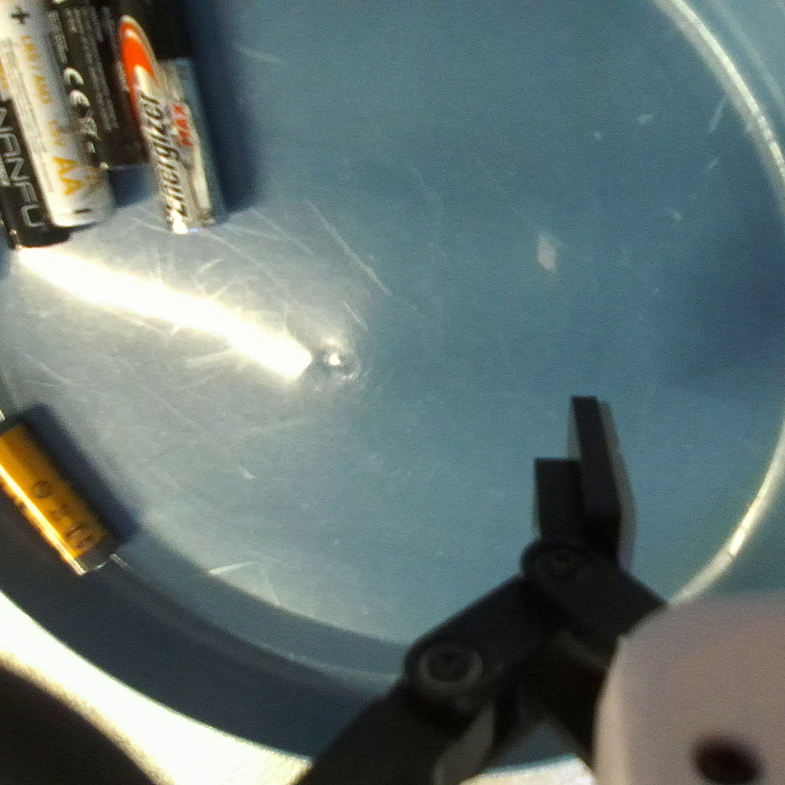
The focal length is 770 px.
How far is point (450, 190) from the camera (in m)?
0.173
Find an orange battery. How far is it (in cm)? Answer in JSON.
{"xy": [12, 456], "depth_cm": 21.9}
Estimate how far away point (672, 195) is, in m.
0.166
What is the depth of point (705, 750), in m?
0.065
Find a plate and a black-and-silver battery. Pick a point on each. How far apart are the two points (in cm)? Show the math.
Plate: pixel (555, 200), depth ≈ 17.0 cm
Black-and-silver battery: pixel (114, 140), depth ≈ 17.9 cm
Difference in the image plane ≈ 10.4 cm
Depth difference = 17.9 - 17.0 = 0.9 cm
Straight-line distance = √(difference in the image plane² + depth difference²) = √(10.4² + 0.9²) = 10.4 cm
